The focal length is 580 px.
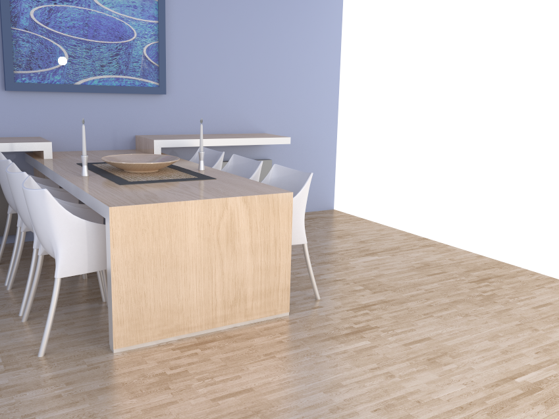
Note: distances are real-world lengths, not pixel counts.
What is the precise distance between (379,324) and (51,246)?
5.78ft

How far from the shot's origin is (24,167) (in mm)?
4669

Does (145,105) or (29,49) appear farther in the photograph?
(145,105)

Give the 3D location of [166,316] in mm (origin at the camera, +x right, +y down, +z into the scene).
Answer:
(-567, 536, 2956)

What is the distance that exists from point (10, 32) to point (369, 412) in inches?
148

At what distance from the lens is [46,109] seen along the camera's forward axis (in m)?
4.67

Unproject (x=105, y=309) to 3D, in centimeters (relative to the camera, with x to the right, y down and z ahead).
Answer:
(-100, 57, 340)

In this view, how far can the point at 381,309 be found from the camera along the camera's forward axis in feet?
11.4

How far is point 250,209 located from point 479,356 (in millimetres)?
1379

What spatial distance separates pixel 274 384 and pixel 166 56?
3.41 m

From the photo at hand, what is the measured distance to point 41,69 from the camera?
14.9 ft

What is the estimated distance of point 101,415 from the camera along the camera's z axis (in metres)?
2.32

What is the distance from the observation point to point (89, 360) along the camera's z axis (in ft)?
9.08

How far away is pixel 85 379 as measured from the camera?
2590 mm

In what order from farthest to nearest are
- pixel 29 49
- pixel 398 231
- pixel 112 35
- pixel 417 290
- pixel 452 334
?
1. pixel 398 231
2. pixel 112 35
3. pixel 29 49
4. pixel 417 290
5. pixel 452 334

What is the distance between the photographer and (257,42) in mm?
5513

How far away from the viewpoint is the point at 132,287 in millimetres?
2832

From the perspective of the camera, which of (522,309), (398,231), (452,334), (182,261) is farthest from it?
(398,231)

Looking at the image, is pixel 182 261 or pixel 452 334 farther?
pixel 452 334

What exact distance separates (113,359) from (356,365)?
1.15 meters

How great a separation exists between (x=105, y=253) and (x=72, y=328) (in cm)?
53

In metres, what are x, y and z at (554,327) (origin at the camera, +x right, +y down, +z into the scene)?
(1.56, 0.67, 3.27)

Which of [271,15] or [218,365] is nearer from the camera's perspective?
[218,365]
